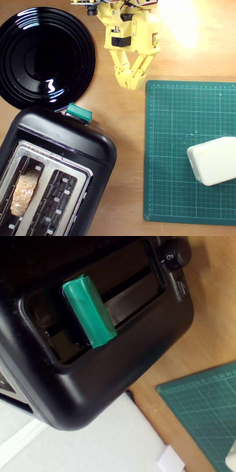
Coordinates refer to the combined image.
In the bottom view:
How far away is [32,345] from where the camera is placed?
0.209 metres

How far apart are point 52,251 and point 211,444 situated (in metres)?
0.528

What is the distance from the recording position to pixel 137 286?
290 millimetres

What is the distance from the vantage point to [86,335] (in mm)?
224

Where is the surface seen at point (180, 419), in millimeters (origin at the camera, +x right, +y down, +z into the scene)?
(153, 163, 595)

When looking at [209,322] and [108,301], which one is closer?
[108,301]

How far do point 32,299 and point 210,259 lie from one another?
0.267 metres

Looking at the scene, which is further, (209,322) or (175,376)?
(175,376)

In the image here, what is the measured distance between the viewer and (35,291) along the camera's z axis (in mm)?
210

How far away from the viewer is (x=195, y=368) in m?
0.477

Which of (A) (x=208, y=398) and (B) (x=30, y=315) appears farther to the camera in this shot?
(A) (x=208, y=398)

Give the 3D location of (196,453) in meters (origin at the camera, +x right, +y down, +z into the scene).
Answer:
(0.203, 0.257, 0.622)

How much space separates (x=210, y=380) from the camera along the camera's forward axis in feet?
1.527

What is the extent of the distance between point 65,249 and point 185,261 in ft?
0.522

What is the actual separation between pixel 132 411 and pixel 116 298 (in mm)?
484

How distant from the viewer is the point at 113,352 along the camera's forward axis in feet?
0.846

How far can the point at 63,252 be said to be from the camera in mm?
230
